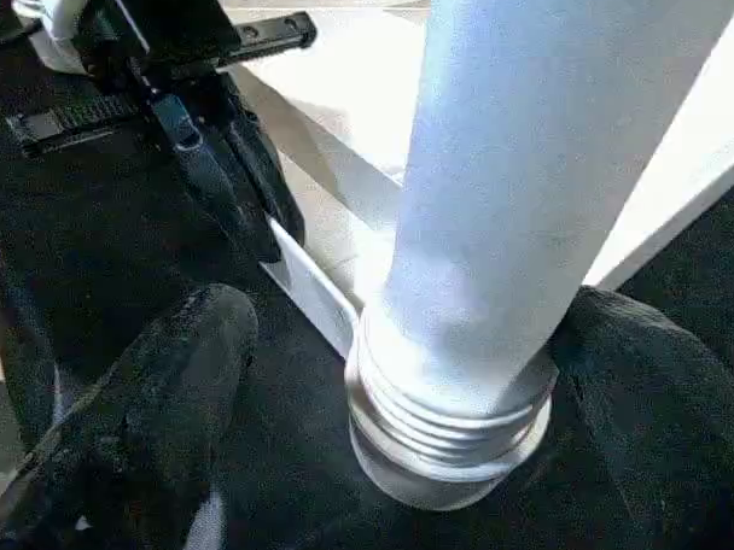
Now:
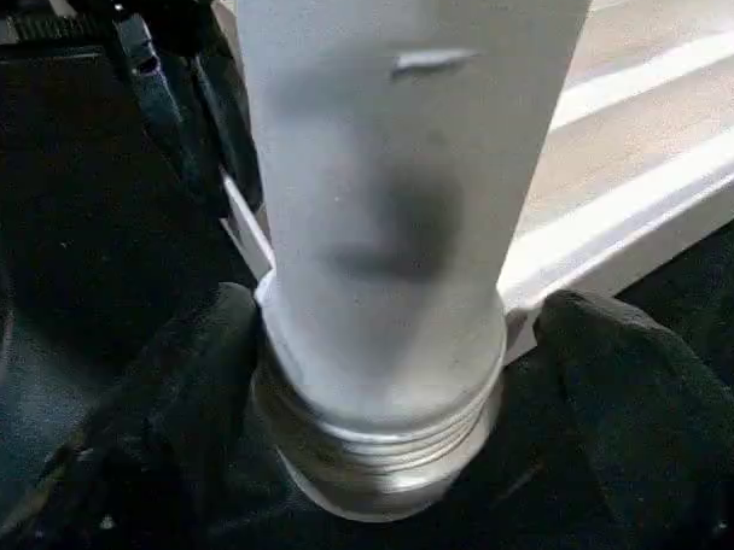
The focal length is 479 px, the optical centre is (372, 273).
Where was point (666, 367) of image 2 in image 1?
on the gripper
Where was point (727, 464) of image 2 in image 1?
on the gripper
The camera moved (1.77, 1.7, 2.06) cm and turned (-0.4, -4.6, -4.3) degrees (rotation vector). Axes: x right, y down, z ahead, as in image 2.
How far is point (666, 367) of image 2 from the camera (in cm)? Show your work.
Same point in image 1: it moves with the camera, so can't triangulate
Depth ≈ 7.1 cm
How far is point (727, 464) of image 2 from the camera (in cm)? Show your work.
Same point in image 1: it moves with the camera, so can't triangulate
Depth ≈ 5.9 cm
